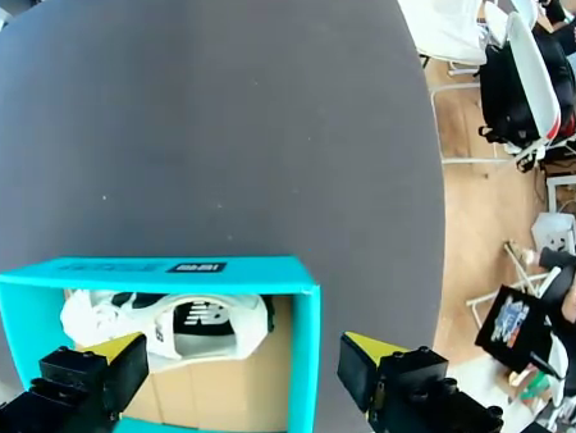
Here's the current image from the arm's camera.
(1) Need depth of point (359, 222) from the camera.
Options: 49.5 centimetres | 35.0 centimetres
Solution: 35.0 centimetres
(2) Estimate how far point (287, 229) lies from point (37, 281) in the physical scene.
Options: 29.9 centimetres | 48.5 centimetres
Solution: 29.9 centimetres
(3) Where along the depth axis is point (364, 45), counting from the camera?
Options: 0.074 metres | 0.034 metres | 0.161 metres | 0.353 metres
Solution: 0.353 metres
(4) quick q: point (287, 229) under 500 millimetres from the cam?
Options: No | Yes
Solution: Yes
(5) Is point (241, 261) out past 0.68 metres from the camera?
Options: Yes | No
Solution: No
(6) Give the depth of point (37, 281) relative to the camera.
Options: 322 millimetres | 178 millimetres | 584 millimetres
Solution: 178 millimetres
